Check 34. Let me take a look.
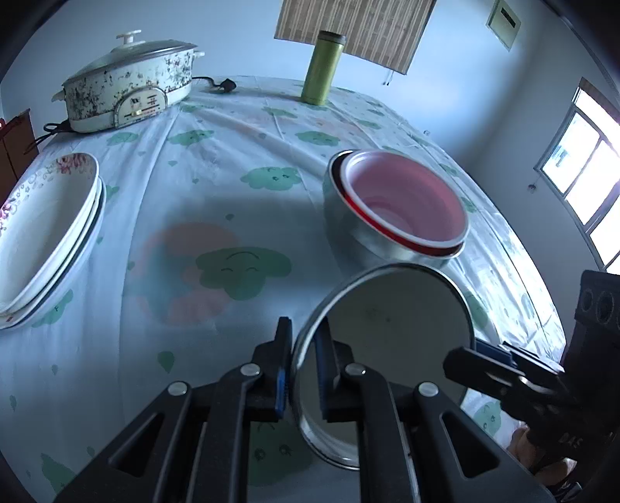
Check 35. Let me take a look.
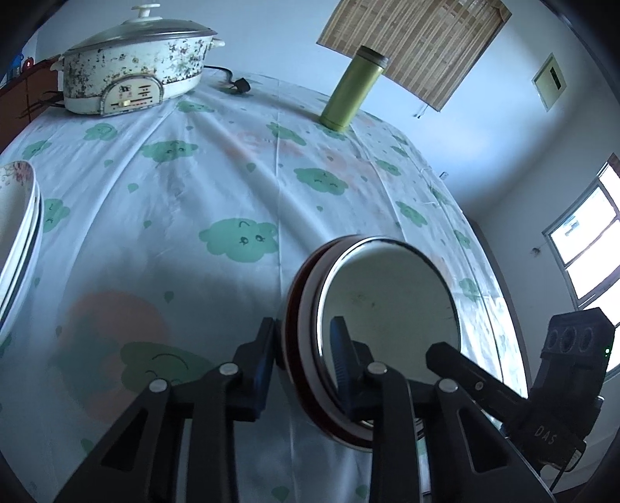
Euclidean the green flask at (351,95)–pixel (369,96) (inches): 59.8
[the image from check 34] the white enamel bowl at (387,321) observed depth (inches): 5.0
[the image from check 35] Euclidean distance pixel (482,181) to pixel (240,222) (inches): 119.6
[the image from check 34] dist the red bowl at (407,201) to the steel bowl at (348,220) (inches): 4.1
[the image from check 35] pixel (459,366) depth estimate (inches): 4.0
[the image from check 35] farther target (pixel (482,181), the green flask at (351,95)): pixel (482,181)
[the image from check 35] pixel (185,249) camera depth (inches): 6.4
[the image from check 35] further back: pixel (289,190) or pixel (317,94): pixel (317,94)
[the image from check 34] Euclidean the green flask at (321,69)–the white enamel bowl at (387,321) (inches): 20.1
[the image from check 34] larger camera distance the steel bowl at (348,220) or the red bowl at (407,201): red bowl
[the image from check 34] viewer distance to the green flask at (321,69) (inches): 14.8
